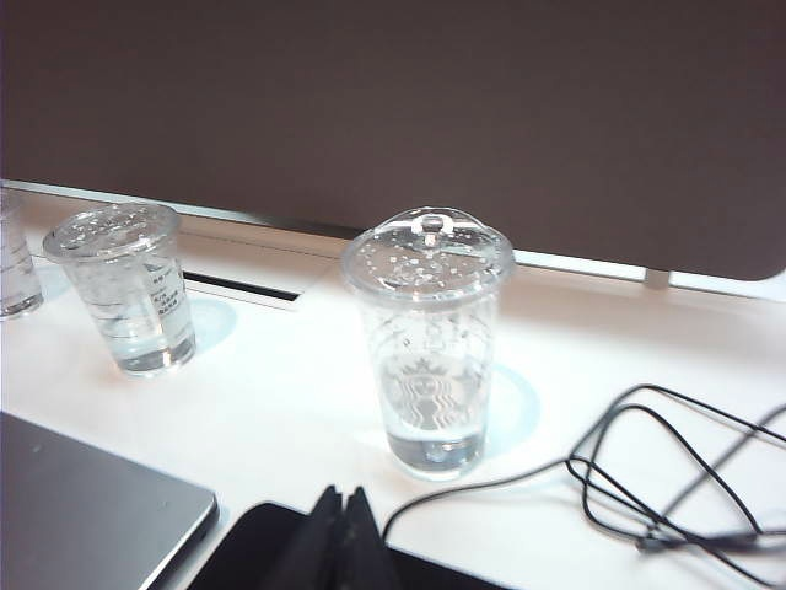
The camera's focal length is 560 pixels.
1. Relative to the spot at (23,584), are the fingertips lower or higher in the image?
higher
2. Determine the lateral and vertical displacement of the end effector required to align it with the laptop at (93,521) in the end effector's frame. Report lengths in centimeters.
16.9 centimeters to the left; 19.7 centimeters down
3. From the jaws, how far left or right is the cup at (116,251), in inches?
7.8 inches to the left
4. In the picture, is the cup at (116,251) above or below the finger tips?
above
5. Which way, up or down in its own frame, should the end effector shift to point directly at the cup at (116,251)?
down
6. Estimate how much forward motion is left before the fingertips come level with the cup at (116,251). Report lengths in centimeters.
28.9 centimeters
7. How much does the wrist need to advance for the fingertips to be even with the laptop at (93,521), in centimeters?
13.9 centimeters
